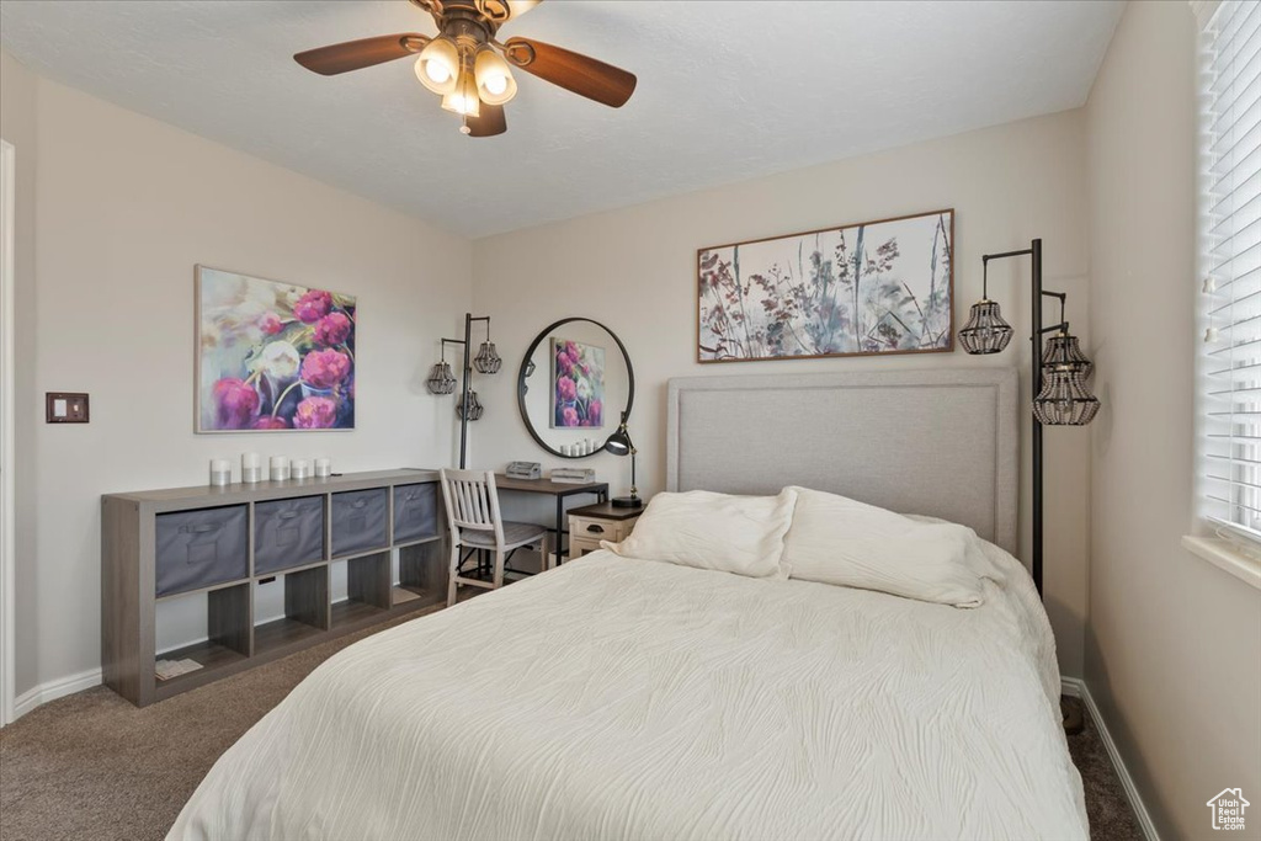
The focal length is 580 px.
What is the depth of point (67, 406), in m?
2.436
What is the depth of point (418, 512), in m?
3.564
